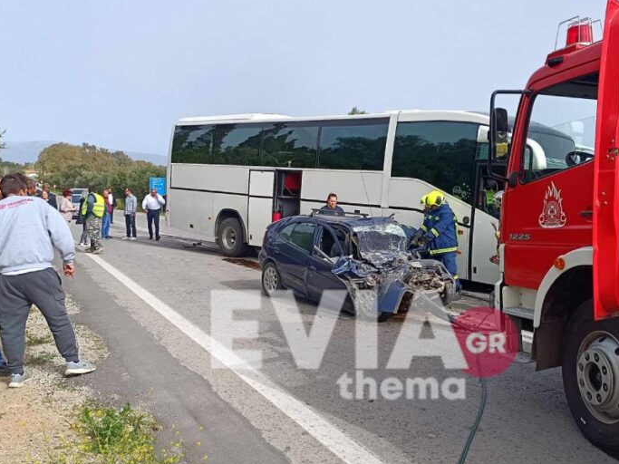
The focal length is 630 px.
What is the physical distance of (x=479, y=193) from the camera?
414 inches

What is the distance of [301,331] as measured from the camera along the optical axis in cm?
746

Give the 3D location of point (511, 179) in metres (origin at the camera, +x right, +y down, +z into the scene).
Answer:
(1.63, -0.42, 4.99)

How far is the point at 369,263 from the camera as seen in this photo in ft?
27.1

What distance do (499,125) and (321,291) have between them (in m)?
4.26

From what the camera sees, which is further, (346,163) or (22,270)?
(346,163)

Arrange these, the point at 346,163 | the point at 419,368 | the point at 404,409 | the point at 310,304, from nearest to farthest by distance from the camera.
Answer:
the point at 404,409
the point at 419,368
the point at 310,304
the point at 346,163

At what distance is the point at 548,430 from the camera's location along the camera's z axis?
4.38m

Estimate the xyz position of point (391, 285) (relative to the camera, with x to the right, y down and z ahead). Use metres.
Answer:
(1.02, 0.66, 7.76)

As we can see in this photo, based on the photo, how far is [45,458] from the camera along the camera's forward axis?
153 inches

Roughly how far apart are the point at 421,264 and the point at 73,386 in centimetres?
466

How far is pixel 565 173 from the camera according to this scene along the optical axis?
4297mm

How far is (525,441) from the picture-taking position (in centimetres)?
419

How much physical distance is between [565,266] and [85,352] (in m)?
4.58

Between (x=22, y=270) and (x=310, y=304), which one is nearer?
(x=22, y=270)

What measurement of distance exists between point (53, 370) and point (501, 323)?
396 centimetres

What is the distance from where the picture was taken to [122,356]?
6269 mm

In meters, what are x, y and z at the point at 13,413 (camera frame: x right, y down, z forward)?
(-2.09, 1.29, 4.66)

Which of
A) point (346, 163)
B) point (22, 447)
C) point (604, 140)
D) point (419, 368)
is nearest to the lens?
point (604, 140)

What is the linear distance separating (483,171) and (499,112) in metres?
5.84

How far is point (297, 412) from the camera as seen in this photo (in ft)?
15.6

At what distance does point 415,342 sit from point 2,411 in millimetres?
4076
